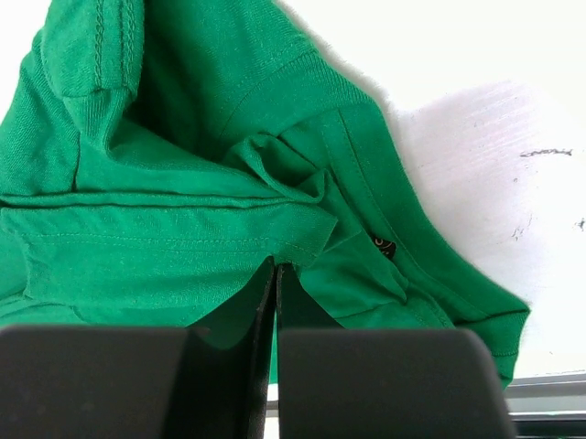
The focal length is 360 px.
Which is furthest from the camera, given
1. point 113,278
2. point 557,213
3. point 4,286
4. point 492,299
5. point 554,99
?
point 4,286

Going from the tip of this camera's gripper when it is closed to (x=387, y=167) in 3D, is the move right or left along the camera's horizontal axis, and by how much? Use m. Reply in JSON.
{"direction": "right", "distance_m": 0.042}

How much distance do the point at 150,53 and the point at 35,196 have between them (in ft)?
0.31

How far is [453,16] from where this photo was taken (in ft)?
0.34

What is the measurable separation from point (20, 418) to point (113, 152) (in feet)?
0.40

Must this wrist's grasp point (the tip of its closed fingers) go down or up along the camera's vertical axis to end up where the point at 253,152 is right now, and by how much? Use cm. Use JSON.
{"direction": "up", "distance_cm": 4.4}

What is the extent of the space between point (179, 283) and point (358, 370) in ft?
0.52

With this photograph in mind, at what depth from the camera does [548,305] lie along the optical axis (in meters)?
0.17

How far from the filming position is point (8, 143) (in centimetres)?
14.9

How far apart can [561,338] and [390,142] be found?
0.14m

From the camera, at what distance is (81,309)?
8.26 inches

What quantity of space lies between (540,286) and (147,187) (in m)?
0.18

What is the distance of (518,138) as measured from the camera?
0.12 metres

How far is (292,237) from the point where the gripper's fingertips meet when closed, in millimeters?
13

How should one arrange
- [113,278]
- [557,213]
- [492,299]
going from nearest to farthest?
1. [557,213]
2. [492,299]
3. [113,278]

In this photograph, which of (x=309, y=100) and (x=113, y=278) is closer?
(x=309, y=100)

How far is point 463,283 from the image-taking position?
0.16 meters

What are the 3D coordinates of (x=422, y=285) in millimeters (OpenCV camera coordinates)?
(60, 28, 165)

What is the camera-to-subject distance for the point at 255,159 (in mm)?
135

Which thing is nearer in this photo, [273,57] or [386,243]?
[273,57]

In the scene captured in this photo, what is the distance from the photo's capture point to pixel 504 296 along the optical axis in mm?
163

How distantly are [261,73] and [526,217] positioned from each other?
0.12 meters

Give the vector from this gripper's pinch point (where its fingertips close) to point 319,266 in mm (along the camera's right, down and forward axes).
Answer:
(18, 2, 15)

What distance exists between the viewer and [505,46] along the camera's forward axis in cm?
10.5

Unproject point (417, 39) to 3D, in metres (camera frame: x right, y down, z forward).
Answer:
(0.038, -0.057, 0.109)

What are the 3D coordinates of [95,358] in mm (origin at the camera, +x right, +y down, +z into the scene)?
(-18, 12, 32)

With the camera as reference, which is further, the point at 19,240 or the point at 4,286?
the point at 4,286
